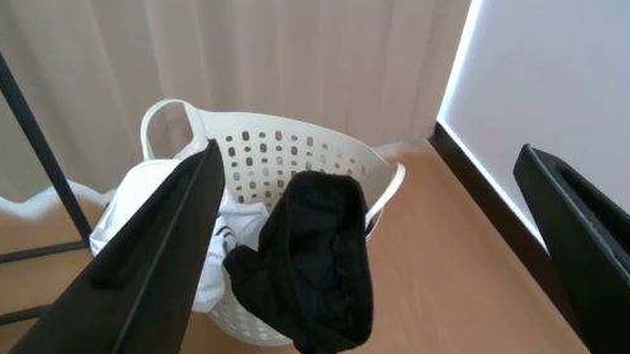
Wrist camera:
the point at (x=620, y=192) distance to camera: 71.8 cm.
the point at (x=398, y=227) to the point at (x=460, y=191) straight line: 24.8 cm.
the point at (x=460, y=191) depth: 117.4 cm.
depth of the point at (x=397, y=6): 100.4 cm.
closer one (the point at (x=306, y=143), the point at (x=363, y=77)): The point at (x=306, y=143).
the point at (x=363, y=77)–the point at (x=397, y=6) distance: 20.7 cm.
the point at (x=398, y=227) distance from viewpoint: 107.4 cm.
